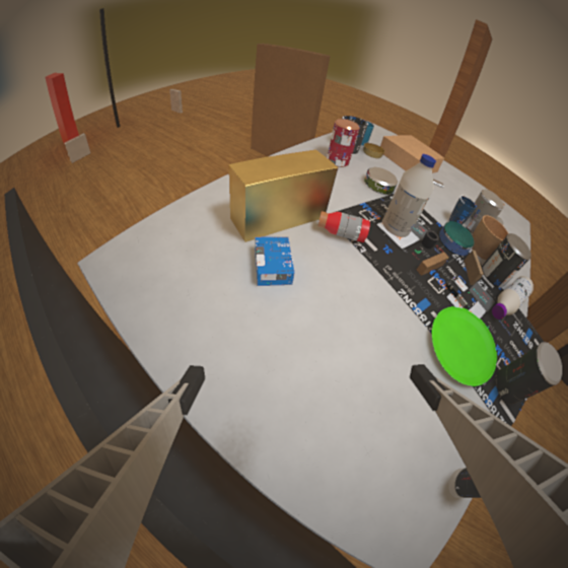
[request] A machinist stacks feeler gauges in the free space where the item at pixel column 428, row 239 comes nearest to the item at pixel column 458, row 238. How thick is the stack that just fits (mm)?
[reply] 32
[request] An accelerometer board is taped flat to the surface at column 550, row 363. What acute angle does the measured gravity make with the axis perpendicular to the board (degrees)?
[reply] 0
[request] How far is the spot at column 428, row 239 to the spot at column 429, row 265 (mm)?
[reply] 81
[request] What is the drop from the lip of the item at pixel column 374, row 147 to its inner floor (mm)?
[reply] 19
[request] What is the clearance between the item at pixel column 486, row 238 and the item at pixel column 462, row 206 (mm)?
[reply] 29
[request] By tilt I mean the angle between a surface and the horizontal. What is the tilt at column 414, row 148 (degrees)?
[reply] 0
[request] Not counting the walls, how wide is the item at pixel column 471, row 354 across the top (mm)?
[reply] 147
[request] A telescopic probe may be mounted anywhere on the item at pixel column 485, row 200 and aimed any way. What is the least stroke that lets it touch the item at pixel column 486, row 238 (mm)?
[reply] 9
